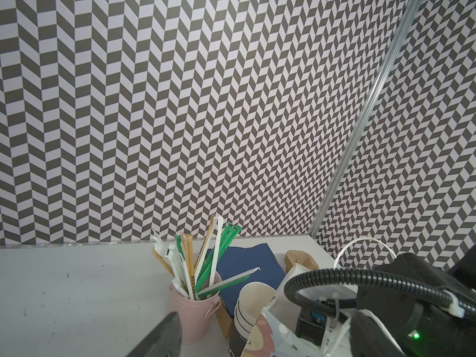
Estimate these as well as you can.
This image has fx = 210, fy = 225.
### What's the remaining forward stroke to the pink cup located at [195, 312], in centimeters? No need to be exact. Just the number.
20

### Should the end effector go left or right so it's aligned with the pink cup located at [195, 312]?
left

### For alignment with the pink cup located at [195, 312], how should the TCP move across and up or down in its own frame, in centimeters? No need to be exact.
left 11, then down 27

